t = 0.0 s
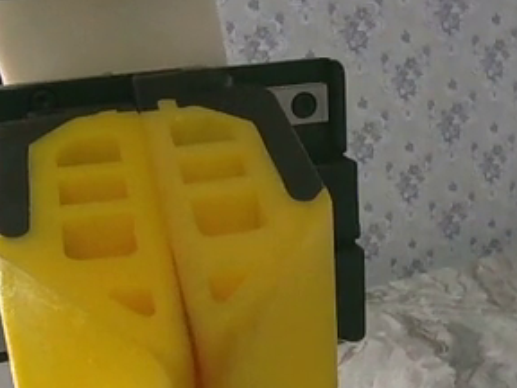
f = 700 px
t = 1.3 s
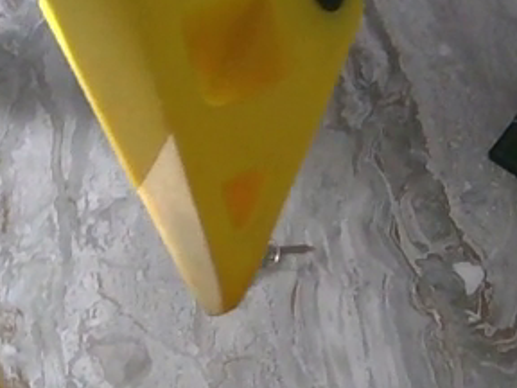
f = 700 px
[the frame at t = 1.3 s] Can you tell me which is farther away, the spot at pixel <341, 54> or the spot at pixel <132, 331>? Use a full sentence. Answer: When the spot at pixel <341, 54> and the spot at pixel <132, 331> are compared by camera distance, the farther is the spot at pixel <132, 331>.
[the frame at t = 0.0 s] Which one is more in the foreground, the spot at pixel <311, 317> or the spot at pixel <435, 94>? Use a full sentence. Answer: Of the spot at pixel <311, 317> and the spot at pixel <435, 94>, the camera is closer to the spot at pixel <311, 317>.
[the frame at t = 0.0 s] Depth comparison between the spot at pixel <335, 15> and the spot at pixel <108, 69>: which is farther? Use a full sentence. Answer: Between the spot at pixel <335, 15> and the spot at pixel <108, 69>, the object deeper in the scene is the spot at pixel <335, 15>.
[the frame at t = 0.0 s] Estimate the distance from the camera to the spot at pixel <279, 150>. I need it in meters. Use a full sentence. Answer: The distance between the lens and the spot at pixel <279, 150> is 0.118 m.
